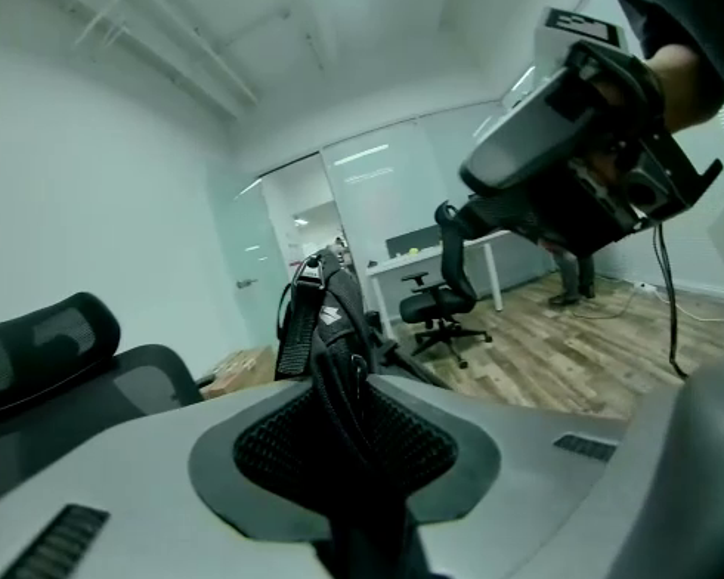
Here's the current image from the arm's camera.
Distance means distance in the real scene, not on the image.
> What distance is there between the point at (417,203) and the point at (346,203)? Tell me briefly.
approx 0.91 metres
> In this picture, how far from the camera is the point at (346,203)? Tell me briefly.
2.73 metres or so.
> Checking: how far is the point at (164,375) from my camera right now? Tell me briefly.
0.32 metres from the camera.
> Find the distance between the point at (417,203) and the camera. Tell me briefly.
Around 2.69 metres.
